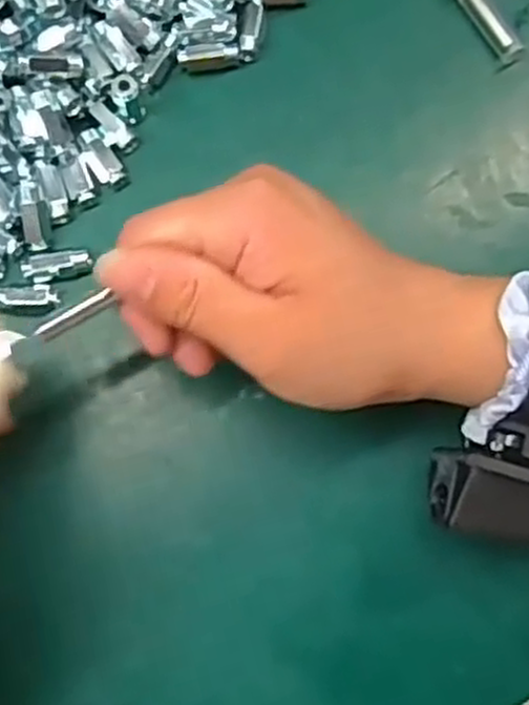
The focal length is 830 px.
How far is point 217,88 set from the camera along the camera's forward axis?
364 mm

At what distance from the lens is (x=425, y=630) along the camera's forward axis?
33.0cm

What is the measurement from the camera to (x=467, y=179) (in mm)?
359

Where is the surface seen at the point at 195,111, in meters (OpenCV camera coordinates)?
(-0.031, -0.109, 0.363)

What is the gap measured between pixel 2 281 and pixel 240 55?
0.475 feet

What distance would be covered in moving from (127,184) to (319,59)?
0.106m

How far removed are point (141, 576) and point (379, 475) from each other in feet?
0.327

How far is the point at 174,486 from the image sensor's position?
338mm

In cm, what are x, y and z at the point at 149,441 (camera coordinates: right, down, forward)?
(-4.7, 3.4, 34.1)

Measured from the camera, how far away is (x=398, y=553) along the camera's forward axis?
331 millimetres

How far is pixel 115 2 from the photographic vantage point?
13.45 inches

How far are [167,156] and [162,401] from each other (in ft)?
0.359

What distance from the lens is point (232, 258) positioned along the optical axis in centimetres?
27.0

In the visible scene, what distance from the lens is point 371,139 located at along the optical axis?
362 millimetres

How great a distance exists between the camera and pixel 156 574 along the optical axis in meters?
0.333

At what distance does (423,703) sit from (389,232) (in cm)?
18.0

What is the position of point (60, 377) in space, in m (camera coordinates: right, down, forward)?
(-0.085, 0.009, 0.347)

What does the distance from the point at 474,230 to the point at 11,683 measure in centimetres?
25.2

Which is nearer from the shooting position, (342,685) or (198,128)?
(342,685)
